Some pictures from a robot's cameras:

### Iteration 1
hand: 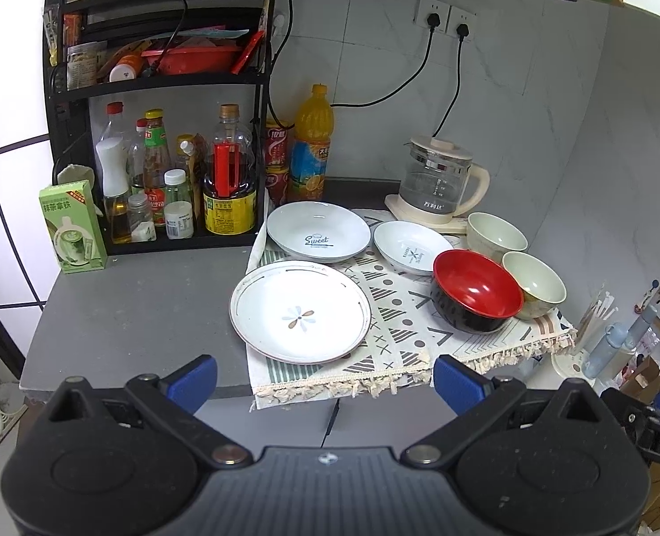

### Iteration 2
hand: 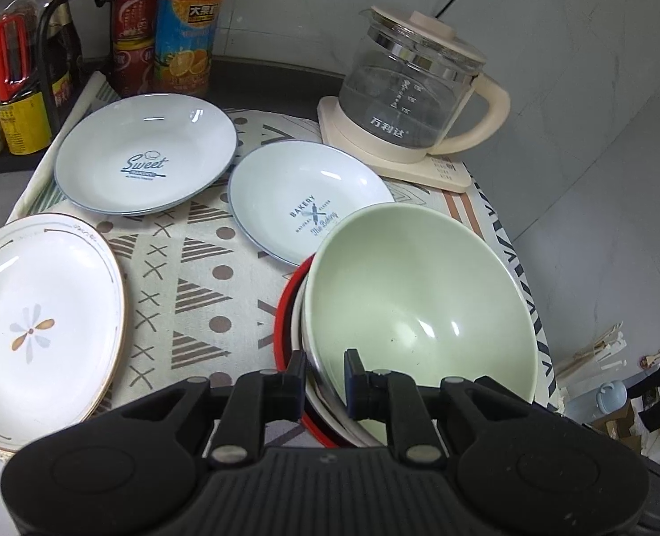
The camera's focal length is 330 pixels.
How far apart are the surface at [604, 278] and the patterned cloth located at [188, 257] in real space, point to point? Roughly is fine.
Approximately 98 centimeters.
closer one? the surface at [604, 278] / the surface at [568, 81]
The surface at [568, 81].
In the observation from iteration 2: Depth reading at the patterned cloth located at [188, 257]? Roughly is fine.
Approximately 27 centimeters.
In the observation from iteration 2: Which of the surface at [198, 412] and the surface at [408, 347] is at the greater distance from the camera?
The surface at [408, 347].
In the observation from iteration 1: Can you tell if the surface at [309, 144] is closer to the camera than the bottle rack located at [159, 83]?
No.
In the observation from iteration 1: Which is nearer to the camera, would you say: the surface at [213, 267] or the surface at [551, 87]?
The surface at [213, 267].
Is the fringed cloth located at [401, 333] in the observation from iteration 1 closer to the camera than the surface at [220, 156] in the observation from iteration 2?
No.
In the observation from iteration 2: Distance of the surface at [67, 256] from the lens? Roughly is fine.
Approximately 22 centimeters.
